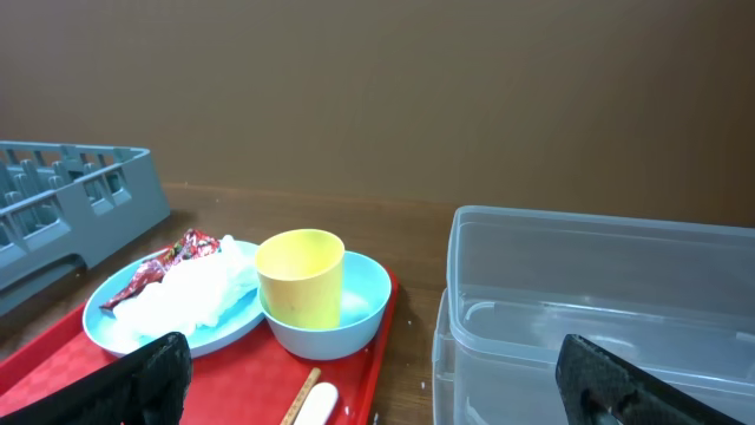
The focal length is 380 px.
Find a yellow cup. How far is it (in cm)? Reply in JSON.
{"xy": [300, 255], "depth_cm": 35.2}
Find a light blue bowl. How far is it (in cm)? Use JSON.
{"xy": [328, 344], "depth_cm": 30.9}
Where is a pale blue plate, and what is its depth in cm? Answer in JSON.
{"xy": [109, 335], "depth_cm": 34.3}
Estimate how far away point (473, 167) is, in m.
0.593
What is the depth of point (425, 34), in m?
0.530
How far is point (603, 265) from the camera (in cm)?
36.1
